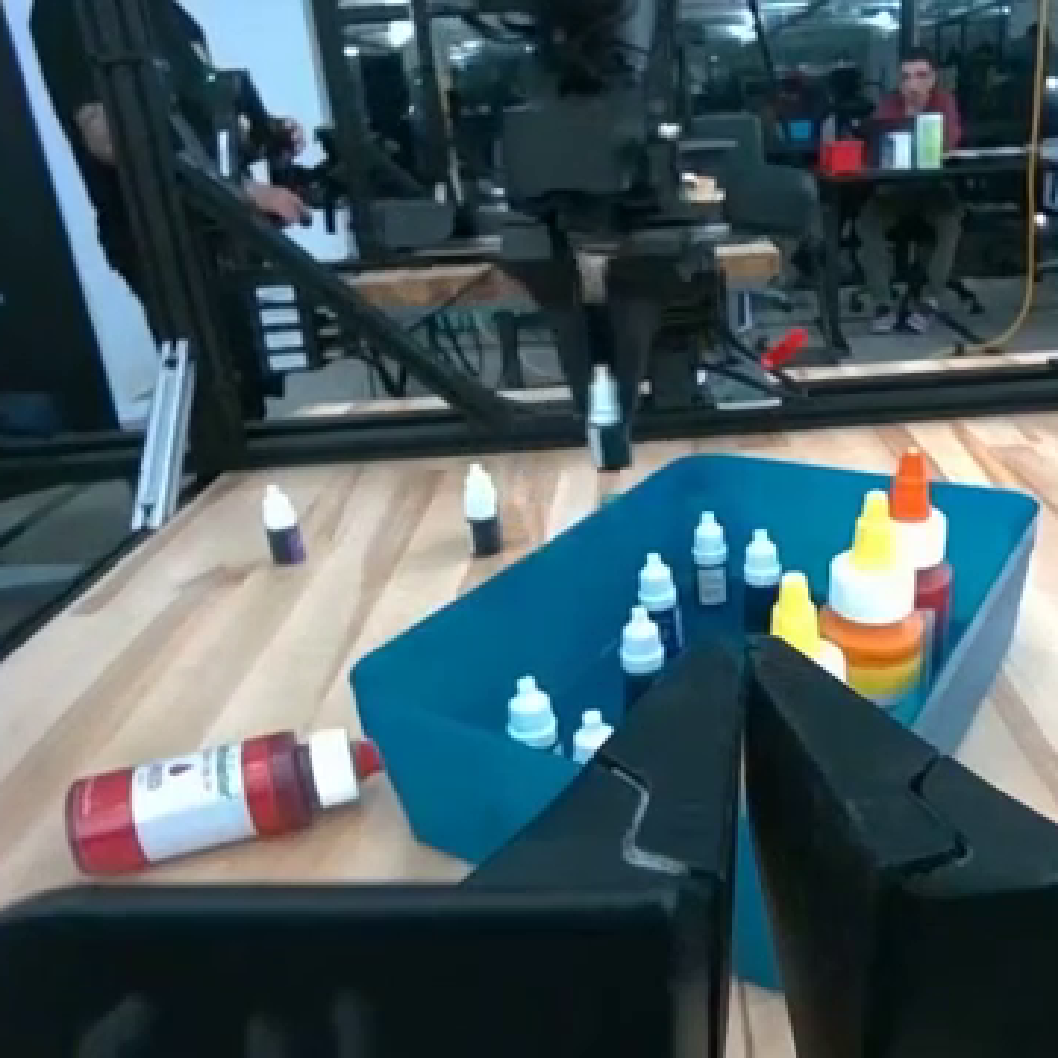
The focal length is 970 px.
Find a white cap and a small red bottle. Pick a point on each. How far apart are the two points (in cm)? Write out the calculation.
White cap: pixel (330, 745), depth ≈ 35.5 cm
Small red bottle: pixel (180, 806), depth ≈ 33.2 cm
Gap in the image plane ≈ 4.7 cm
Depth gap = 35.5 - 33.2 = 2.3 cm
Total distance = √(gap in the image plane² + depth gap²) = √(4.7² + 2.3²) = 5.2 cm
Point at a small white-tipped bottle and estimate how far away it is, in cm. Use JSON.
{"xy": [709, 539], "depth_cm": 48.1}
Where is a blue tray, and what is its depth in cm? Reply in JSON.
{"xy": [533, 627], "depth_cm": 40.7}
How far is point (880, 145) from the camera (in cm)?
347.1
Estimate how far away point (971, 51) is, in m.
3.724
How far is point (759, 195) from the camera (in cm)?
39.9
